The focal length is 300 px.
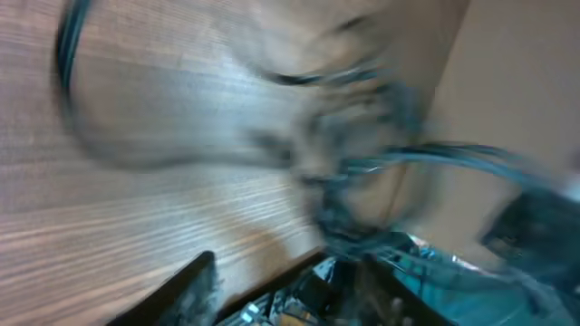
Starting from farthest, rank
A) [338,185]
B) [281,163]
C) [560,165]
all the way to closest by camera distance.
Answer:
1. [560,165]
2. [338,185]
3. [281,163]

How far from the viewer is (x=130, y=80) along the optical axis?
0.233 m

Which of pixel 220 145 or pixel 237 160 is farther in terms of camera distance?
pixel 237 160

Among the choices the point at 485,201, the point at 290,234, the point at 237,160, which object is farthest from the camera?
the point at 485,201

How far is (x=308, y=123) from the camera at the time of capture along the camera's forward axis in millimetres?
442

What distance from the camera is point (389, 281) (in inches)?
2.87

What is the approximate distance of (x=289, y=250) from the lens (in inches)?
21.67

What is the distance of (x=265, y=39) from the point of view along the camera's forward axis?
32.2 cm

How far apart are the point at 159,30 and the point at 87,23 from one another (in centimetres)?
5.0

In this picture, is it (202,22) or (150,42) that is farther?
(202,22)

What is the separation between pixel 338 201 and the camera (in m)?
0.637

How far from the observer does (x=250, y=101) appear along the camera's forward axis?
13.33 inches

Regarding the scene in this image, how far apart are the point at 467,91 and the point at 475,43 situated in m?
0.130

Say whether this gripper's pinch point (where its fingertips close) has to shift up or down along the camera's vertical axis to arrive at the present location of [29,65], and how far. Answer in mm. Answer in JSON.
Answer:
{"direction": "up", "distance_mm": 96}

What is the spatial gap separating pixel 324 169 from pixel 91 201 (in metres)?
0.371

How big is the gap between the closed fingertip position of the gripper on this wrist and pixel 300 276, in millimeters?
516

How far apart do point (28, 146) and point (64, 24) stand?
3.39 inches

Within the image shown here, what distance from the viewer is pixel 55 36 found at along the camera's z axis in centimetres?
19.0

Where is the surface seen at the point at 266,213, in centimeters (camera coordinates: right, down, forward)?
(-3.6, 7.5, 44.9)

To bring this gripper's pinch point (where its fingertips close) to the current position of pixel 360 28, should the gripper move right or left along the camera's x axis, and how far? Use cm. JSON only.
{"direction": "right", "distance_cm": 10.8}

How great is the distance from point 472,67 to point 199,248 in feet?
2.816

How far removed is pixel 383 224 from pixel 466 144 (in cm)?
35.8

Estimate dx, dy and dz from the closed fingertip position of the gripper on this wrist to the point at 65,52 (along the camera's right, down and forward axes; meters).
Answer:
(-0.151, -0.109, 0.101)

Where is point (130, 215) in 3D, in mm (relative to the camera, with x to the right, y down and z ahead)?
(-152, 50, 278)

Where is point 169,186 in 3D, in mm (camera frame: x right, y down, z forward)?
(-123, 23, 299)

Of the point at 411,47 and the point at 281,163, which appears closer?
the point at 281,163

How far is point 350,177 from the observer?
637 millimetres
